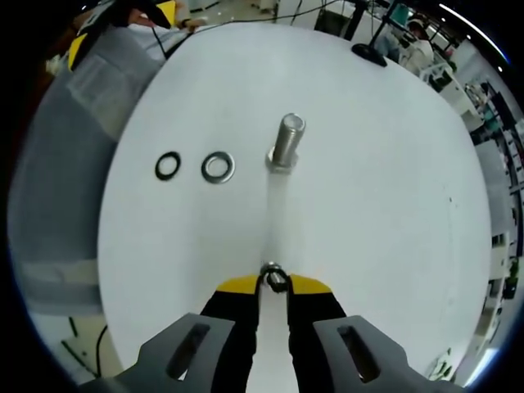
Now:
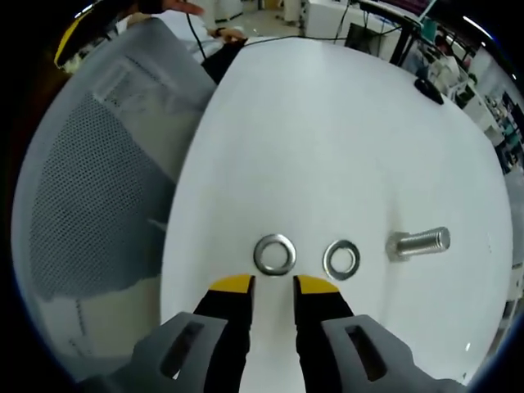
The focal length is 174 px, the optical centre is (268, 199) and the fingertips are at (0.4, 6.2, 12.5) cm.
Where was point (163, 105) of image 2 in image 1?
[132, 94]
